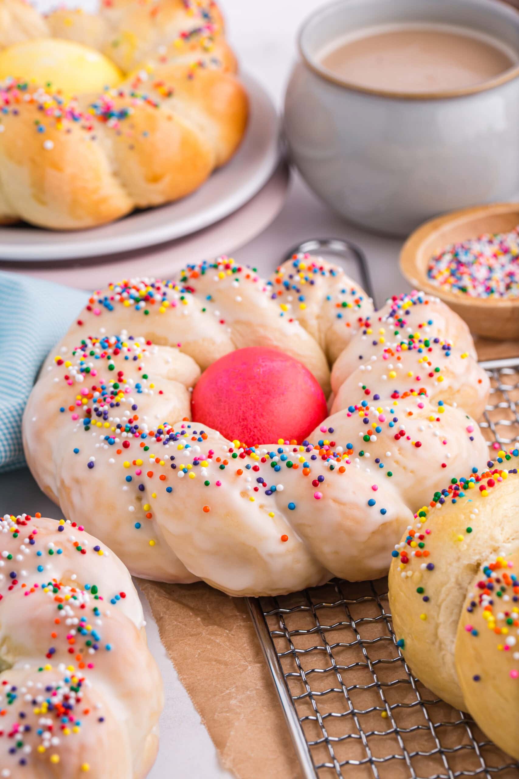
check: width of the pink dyed egg seen at (258, 396) < 4in? Return a boolean. Answer: True
How long is the glazed easter bread wreath seen at (268, 480), as best you can tell in inches? A rough figure will do. Answer in a sentence. Answer: The longest visible dimension of the glazed easter bread wreath seen at (268, 480) is 6in.
Work out how far the glazed easter bread wreath seen at (268, 480) is from the camera's viewpoint. Use inches. A rough figure will do. Answer in a sentence. Answer: In camera coordinates, the glazed easter bread wreath seen at (268, 480) has a depth of 15in.
